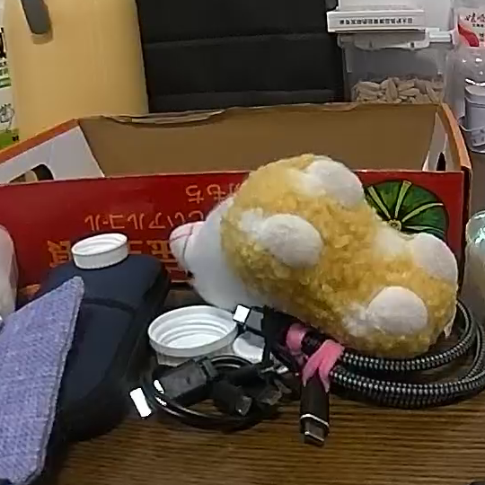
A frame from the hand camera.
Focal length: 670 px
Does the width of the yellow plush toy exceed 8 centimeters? No
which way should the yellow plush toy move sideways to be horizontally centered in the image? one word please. Left
